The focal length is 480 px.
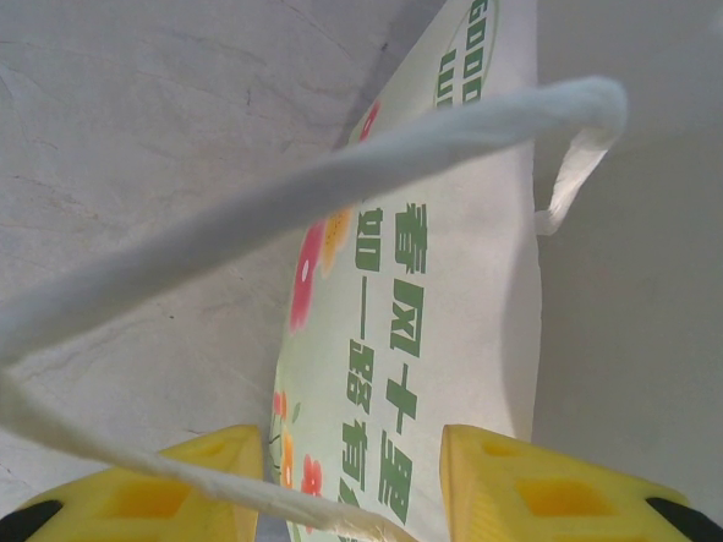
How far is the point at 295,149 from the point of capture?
13.56 inches

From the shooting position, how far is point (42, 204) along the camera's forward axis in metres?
0.29

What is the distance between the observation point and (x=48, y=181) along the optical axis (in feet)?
0.97

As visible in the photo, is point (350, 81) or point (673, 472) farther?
point (350, 81)

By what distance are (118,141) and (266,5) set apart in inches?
5.65

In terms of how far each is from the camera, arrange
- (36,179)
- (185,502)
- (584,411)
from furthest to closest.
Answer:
(36,179) → (584,411) → (185,502)

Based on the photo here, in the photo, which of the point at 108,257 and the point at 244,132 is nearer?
the point at 108,257

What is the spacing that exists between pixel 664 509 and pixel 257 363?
11.56 inches

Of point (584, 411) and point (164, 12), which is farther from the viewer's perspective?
point (164, 12)

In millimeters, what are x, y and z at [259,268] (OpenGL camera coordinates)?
(-71, 2, -334)

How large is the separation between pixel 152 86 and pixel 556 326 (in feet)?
0.96

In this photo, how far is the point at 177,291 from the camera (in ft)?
1.04

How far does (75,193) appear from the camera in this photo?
0.986 ft

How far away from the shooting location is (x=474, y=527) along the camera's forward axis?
0.07 metres

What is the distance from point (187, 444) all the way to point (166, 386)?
0.844 ft

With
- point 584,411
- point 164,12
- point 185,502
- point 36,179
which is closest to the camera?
point 185,502

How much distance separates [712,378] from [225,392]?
269mm

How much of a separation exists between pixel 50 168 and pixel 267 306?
164 mm

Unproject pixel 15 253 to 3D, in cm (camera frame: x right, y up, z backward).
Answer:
(-21.5, 1.1, -28.9)

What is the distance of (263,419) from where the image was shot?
33.1 centimetres

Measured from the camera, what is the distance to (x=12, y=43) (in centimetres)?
29.3

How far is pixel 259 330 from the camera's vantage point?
333 mm

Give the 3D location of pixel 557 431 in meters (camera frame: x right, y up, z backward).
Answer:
(0.098, -0.081, -0.243)
